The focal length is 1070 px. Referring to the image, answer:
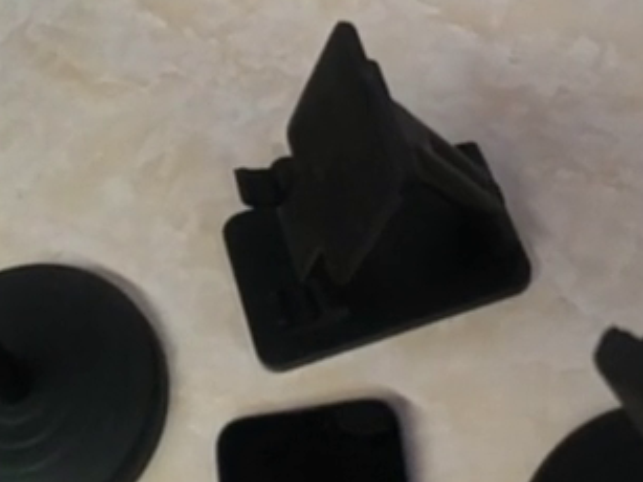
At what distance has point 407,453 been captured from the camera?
1.325 feet

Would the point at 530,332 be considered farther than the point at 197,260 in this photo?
No

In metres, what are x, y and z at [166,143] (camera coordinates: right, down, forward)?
(-0.069, -0.043, 0.475)

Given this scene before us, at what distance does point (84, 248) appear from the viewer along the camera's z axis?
457mm

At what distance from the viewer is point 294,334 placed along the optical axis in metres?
0.423

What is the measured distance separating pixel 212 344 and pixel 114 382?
0.043 m

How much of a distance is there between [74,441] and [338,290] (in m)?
0.117

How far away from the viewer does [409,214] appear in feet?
1.416

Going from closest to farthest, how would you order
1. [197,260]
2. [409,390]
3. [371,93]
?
[371,93] < [409,390] < [197,260]

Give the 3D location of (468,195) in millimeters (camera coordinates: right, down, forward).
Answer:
(55, -17, 395)

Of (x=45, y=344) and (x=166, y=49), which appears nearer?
(x=45, y=344)

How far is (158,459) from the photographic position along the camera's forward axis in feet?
1.359

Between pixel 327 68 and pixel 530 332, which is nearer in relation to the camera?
pixel 327 68

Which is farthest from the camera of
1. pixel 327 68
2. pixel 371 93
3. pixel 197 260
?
pixel 197 260

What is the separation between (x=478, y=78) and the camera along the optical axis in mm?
471

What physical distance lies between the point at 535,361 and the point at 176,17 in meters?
0.236

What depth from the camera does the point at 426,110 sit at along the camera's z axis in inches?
18.40

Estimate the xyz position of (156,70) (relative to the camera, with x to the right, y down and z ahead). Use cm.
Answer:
(-7.8, -7.9, 49.3)

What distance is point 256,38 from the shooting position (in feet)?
1.622

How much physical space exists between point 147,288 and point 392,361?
10.7 centimetres

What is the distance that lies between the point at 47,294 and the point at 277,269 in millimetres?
95

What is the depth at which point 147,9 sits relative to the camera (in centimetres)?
50.9

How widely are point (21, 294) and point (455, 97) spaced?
0.205 meters
